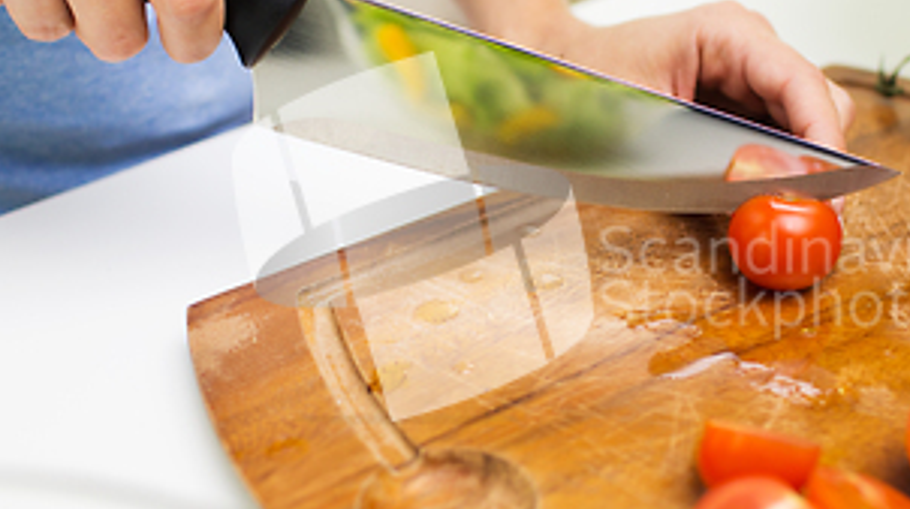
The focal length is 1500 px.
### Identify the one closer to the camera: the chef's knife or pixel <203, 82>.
The chef's knife

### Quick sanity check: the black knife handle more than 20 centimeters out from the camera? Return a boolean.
True

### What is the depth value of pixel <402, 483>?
38.9 centimeters

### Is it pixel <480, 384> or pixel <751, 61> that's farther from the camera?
Pixel <751, 61>

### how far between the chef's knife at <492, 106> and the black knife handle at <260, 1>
7.9 centimeters

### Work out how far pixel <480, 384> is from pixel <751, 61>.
15.9 centimeters

